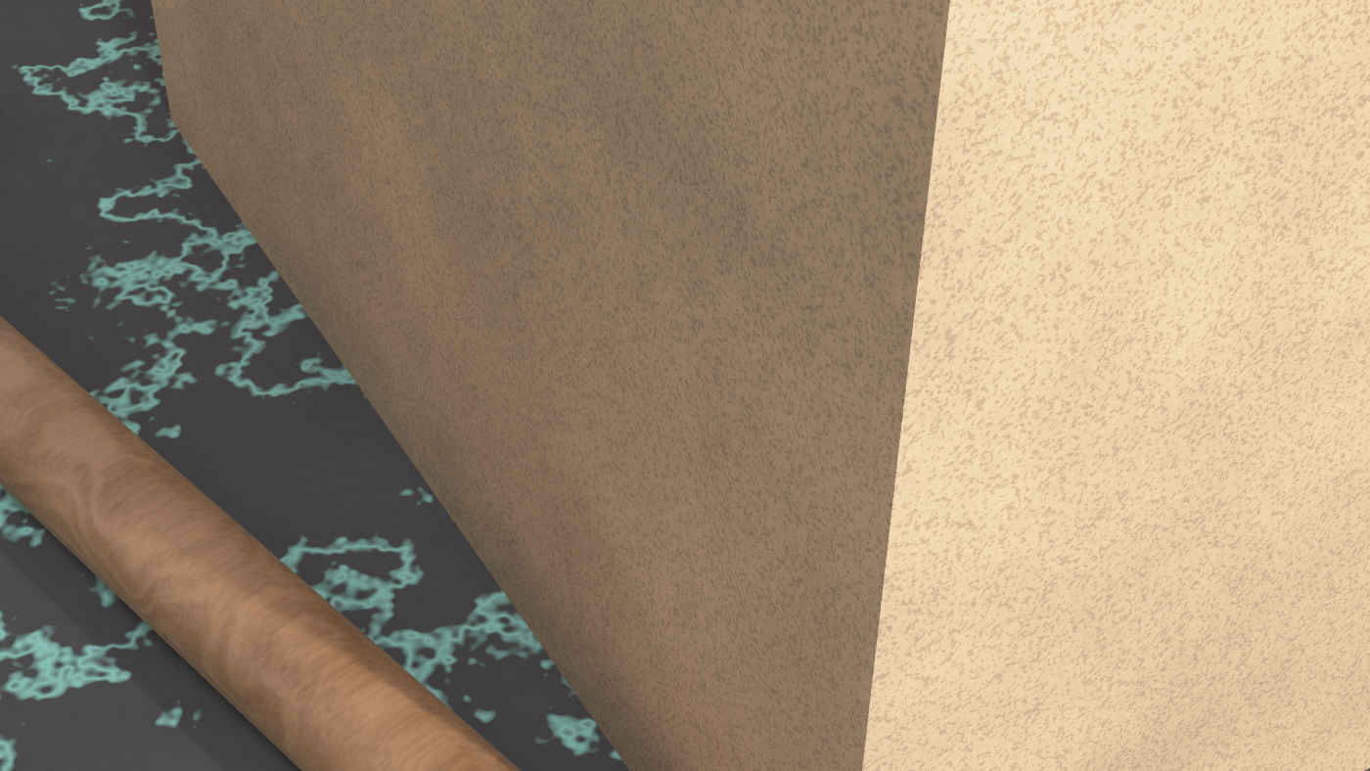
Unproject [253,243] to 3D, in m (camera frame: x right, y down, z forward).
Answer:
(-0.100, -0.033, 0.507)

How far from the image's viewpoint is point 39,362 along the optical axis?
43.8 centimetres

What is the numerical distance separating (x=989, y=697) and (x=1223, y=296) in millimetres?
68

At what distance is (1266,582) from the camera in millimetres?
332

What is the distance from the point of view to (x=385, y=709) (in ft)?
1.215

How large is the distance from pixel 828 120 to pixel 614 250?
0.075 m

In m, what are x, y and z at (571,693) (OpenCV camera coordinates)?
(-0.021, 0.058, 0.407)

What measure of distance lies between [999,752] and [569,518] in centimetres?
9.3

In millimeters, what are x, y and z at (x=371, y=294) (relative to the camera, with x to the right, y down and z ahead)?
(-63, -18, 438)

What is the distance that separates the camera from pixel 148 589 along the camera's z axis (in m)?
0.399

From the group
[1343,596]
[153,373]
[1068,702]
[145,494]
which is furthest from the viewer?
[153,373]

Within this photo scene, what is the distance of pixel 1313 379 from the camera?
0.994ft

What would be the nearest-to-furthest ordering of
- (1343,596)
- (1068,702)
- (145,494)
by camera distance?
(1068,702) < (1343,596) < (145,494)

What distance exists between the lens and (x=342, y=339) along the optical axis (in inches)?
18.44

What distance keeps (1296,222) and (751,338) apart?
2.81 inches

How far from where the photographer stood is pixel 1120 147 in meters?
0.249

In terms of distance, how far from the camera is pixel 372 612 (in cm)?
42.1

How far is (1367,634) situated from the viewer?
0.362 m

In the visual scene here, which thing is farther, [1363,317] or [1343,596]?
[1343,596]

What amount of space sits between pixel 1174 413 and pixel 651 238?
7.6 centimetres

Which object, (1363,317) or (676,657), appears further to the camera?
(676,657)

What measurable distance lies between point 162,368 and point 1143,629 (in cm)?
24.0
